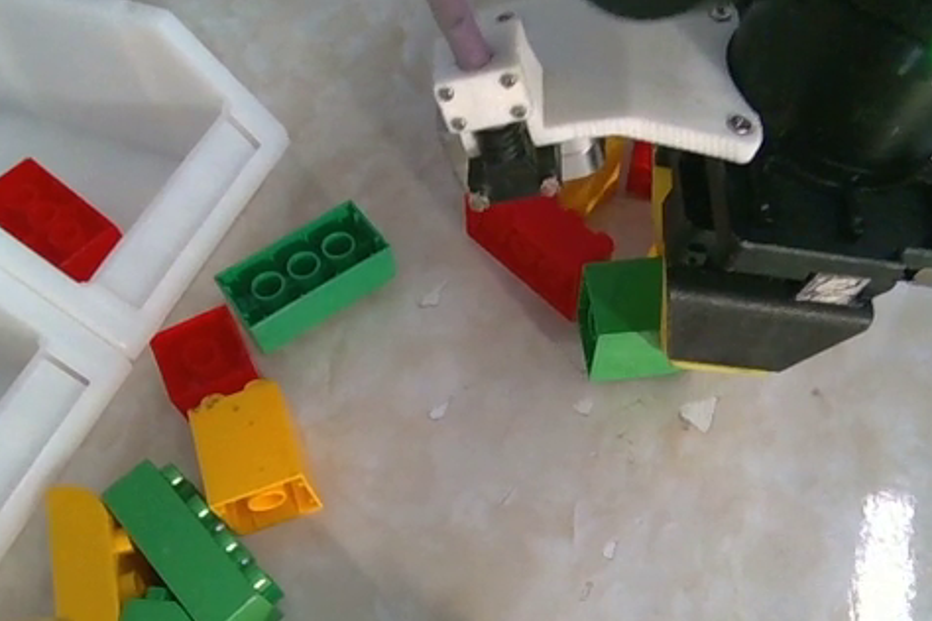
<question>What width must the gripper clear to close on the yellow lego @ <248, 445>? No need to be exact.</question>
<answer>3 centimetres</answer>
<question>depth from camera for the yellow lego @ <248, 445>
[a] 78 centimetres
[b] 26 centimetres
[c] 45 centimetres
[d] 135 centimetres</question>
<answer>[b] 26 centimetres</answer>
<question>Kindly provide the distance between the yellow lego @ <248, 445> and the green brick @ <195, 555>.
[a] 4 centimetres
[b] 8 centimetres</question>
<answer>[a] 4 centimetres</answer>
